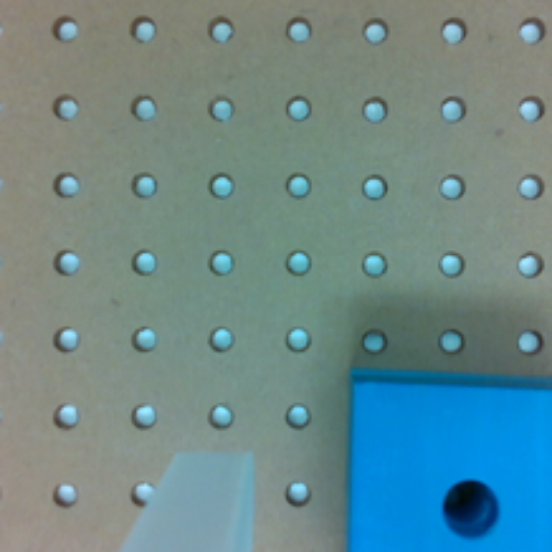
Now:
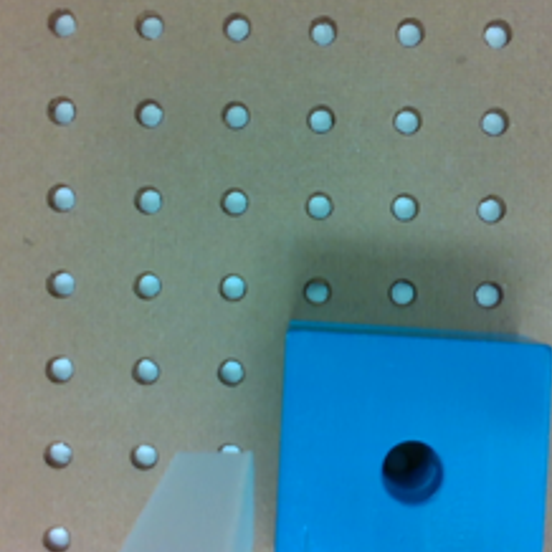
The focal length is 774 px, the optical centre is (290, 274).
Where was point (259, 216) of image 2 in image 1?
[321, 275]
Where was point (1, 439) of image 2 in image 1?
[92, 480]
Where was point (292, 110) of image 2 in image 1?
[348, 180]
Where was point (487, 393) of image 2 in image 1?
[535, 435]
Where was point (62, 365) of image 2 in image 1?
[145, 413]
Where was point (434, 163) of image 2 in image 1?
[477, 224]
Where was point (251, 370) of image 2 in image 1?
[316, 414]
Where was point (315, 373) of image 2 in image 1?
[380, 419]
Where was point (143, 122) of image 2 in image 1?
[215, 194]
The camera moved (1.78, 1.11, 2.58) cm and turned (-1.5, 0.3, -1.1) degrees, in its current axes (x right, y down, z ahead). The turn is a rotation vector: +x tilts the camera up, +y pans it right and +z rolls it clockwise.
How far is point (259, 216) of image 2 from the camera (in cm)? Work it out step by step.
Same point in image 1: (321, 275)
Lens distortion: small
Corrected for the turn = (321, 275) rotated by (1.5, -0.3, 1.1) degrees = (317, 255)
Disparity in x = 317 − 259 = 58 px
Pixels from centre = 317 − 290 = 27 px
Depth = (focal length × move right − pixels from centre × move ahead) ÷ disparity = (774 × 1.78 − 27 × 2.58) ÷ 58 = (1377.72 − 69.66) ÷ 58 = 1308.06 ÷ 58 = 22.6 cm
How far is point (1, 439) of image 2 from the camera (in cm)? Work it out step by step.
Same point in image 1: (92, 480)
Lens distortion: small
Corrected for the turn = (92, 480) rotated by (1.5, -0.3, 1.1) degrees = (85, 455)
Disparity in x = 85 − 1 = 84 px
Pixels from centre = 85 − 290 = -205 px
Depth = (focal length × move right − pixels from centre × move ahead) ÷ disparity = (774 × 1.78 − (-205) × 2.58) ÷ 84 = (1377.72 − (-528.9)) ÷ 84 = 1906.62 ÷ 84 = 22.7 cm
